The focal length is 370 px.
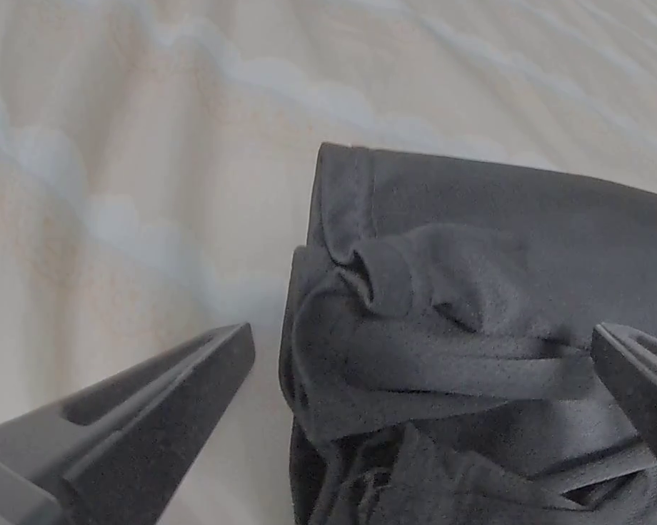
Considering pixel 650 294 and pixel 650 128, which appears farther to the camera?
pixel 650 128

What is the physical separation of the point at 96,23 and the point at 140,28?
0.064 feet

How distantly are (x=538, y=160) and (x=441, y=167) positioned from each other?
0.191 feet

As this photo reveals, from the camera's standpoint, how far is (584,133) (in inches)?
5.96

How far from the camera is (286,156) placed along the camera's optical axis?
11.6 cm

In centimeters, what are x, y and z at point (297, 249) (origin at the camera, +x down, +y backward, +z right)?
(-0.4, -11.0, -0.9)

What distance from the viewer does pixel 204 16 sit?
128mm

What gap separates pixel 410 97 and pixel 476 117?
31mm

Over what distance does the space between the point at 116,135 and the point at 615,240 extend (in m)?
0.187

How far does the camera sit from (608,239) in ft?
0.408

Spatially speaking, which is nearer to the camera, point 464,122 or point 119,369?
point 119,369

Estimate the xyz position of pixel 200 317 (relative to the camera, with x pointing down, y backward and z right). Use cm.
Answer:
(1.5, -9.9, -3.3)

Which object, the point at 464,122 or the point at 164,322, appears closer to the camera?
the point at 164,322

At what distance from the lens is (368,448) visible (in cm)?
9.0

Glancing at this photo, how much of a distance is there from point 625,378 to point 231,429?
0.095 metres

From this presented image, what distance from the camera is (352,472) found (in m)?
0.087

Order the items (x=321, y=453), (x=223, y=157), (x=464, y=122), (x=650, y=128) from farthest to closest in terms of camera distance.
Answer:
(x=650, y=128)
(x=464, y=122)
(x=223, y=157)
(x=321, y=453)

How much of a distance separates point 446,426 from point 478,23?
196 mm

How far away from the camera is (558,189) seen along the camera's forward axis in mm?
124

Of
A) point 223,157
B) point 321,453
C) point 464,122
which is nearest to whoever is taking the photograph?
point 321,453

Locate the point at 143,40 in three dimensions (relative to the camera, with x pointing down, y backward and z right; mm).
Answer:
(-77, -119, -74)

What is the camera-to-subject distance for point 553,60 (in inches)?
6.62

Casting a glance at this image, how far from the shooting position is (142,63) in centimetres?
11.6
